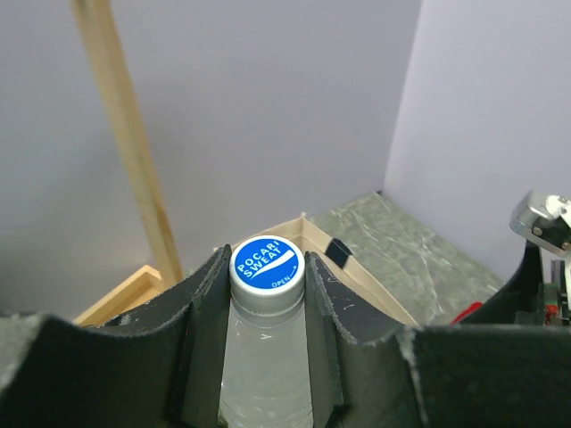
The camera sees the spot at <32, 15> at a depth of 424 millimetres.
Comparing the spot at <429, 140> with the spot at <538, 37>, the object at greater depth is the spot at <429, 140>.
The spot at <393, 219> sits 928 millimetres from the camera.
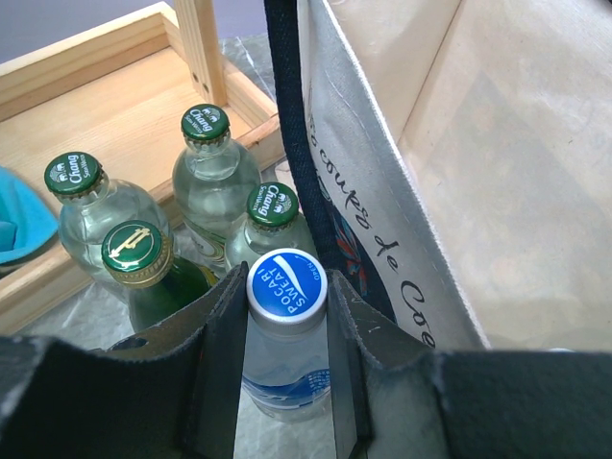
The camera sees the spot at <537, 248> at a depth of 268 millimetres.
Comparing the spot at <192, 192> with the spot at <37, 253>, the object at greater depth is the spot at <37, 253>.
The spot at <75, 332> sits 316 millimetres from the camera.
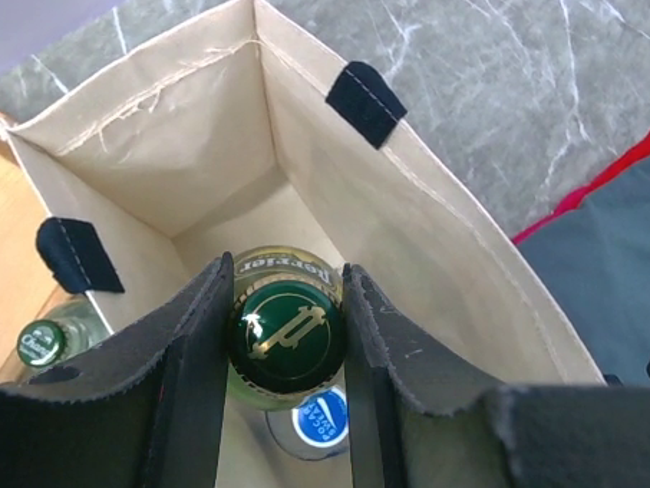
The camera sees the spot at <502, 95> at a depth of 542 millimetres.
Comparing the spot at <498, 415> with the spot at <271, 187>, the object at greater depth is the spot at <271, 187>.
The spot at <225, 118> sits 334 millimetres from the camera.
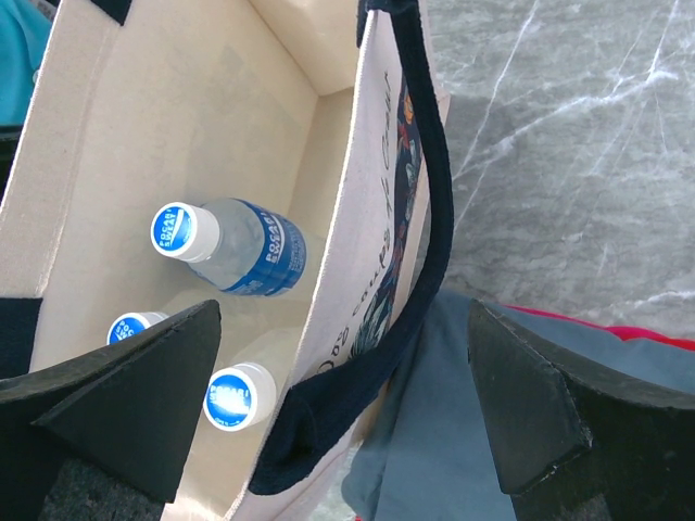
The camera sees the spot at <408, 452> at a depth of 335 millimetres.
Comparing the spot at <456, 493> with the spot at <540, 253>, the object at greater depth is the spot at <540, 253>.
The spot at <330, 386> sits 189 millimetres from the camera.
